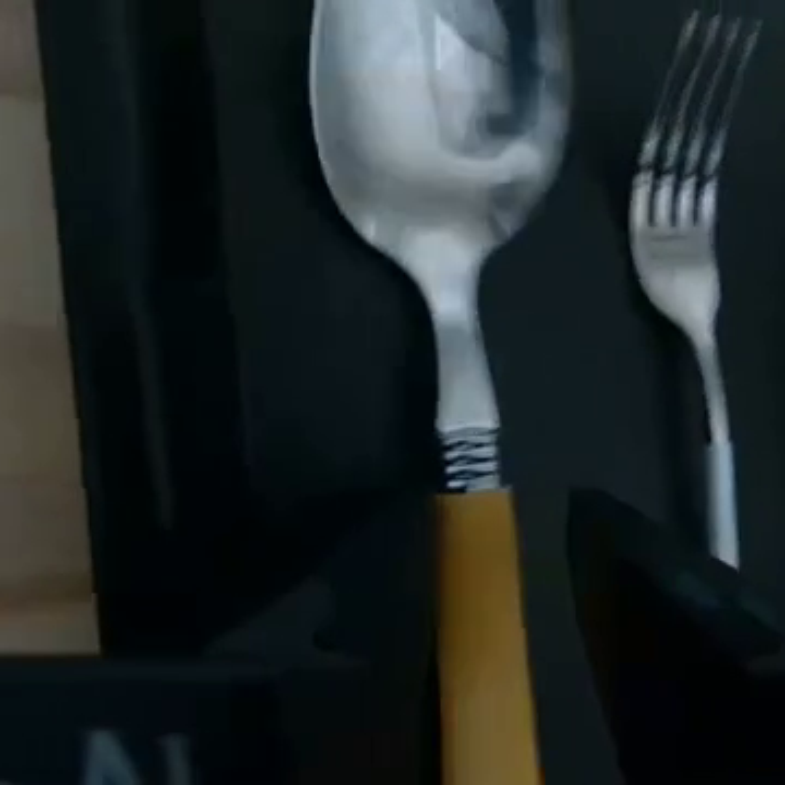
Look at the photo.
Prompt: Which side should the fork at x=683, y=197 be moved toward, right or left in this photo, to come in line with the gripper?
Response: left

Prompt: As seen in this image, should the gripper go down or up to get clear of the fork at x=683, y=197?
Response: down

Prompt: The spoon at x=445, y=131 is fixed in place; which horizontal direction should the fork at x=683, y=197 be shifted to reach it?
Response: left

